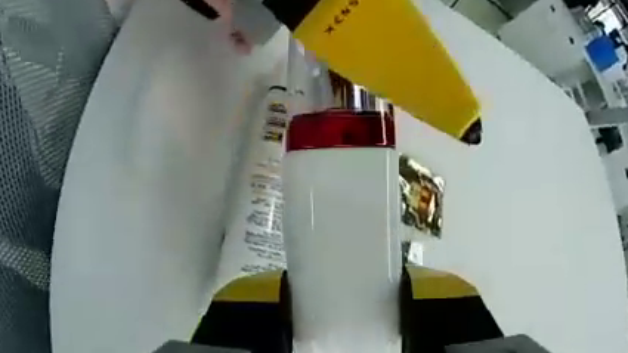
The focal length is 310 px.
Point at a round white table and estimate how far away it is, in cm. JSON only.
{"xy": [529, 207], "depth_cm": 37.0}
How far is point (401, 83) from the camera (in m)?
0.070
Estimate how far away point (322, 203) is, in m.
0.088
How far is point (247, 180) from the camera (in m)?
0.178
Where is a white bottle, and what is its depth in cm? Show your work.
Position in the image: (343, 281)
Edge pixels: (287, 244), (398, 240)
Apparent span = √((398 - 287)² + (244 - 240)²) = 111 px
True span ≈ 3.3 cm
Depth = focal length × true span / apparent span = 310 × 3.3 / 111 = 9.2 cm
